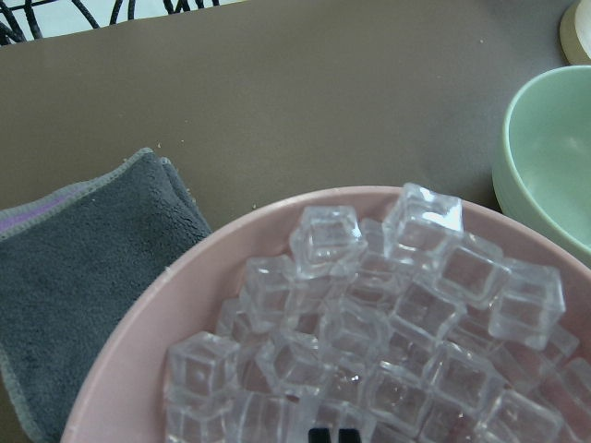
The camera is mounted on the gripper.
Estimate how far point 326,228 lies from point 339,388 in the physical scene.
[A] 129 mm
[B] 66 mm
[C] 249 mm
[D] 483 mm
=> B
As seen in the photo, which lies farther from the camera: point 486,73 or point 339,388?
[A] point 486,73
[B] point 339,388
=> A
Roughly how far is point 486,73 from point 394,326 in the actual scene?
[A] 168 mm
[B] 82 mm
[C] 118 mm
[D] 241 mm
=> D
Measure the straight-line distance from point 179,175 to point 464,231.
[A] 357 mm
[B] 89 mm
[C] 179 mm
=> C
